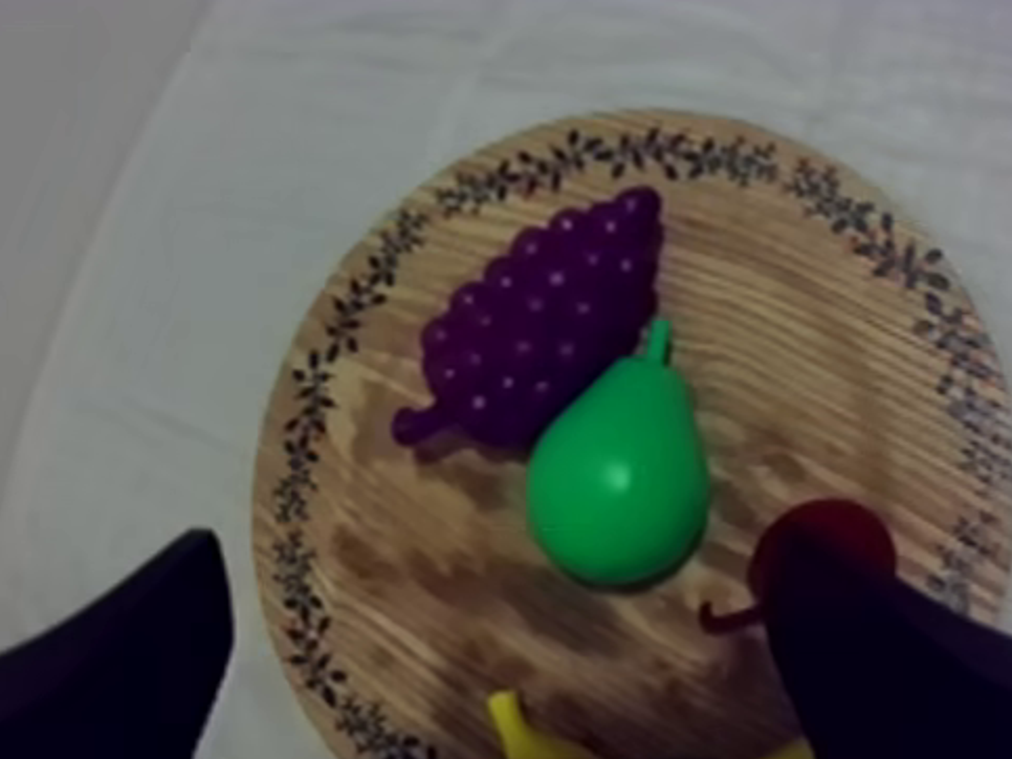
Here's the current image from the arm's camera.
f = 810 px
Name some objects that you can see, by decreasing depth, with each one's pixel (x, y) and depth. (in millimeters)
purple toy grape bunch: [570, 296]; 303 mm
green toy pear: [619, 483]; 266 mm

